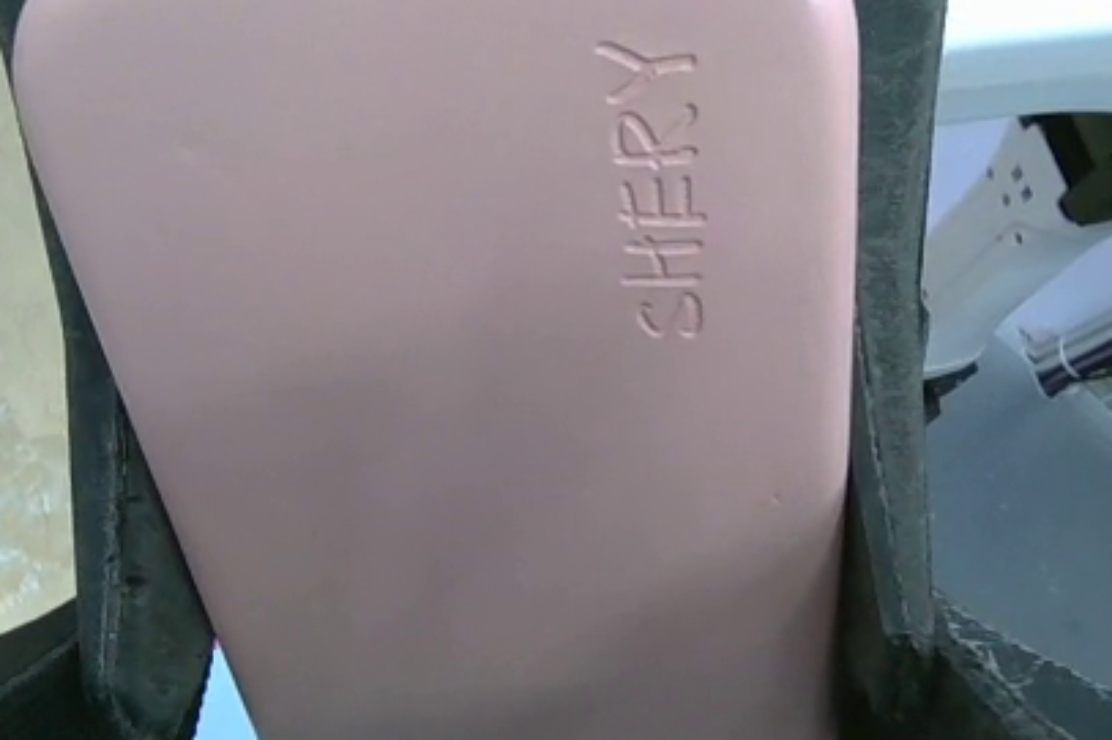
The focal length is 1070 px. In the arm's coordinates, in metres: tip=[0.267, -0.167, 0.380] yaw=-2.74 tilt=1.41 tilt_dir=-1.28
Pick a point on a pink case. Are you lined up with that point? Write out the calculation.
Pink case: at (443, 159)
Spot straight below the gripper: (528, 564)
Offset right in the image ≈ -0.042 m
Offset up in the image ≈ 0.005 m
Image right, in the arm's axes = (cos(yaw), sin(yaw)) = (cos(-2.74), sin(-2.74)) = (-0.920, -0.391)
Image up, in the arm's axes = (-sin(yaw), cos(yaw)) = (0.391, -0.920)
Move = offset right * image right + offset up * image up = -0.042 * (-0.920, -0.391) + 0.005 * (0.391, -0.920) = (0.041, 0.012) m
New position = tip + move = (0.267, -0.167) + (0.041, 0.012) = (0.308, -0.155) m
Length of the move = sqrt(0.041^2 + 0.012^2) = 0.043 m
Lined up (within 0.02 m)? 0.043 >= 0.02, so no
